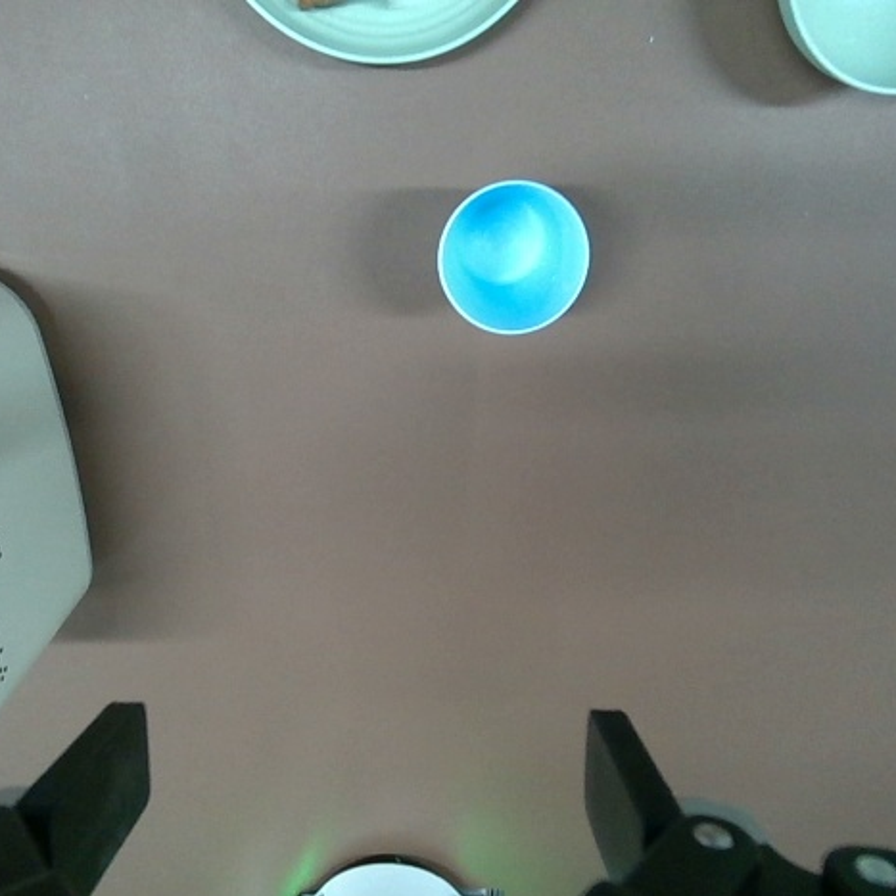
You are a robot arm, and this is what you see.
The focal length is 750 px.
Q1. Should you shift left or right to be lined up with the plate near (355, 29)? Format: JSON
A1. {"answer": "left"}

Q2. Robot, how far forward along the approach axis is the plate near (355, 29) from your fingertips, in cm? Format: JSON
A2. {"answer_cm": 26.0}

